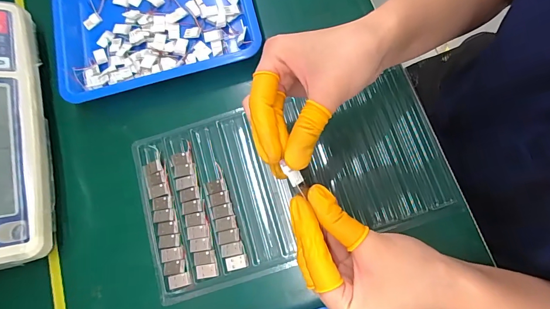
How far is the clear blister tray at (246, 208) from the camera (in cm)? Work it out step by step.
Opposite edges: (148, 235), (437, 141)
Real size ~ 30.2 cm
Apparent size = sqrt((437 - 148)**2 + (235 - 141)**2) = 304 px
Focal length ~ 330 px
Distance from the camera = focal length * real size / apparent size = 330 * 30.2 / 304 = 32.8 cm
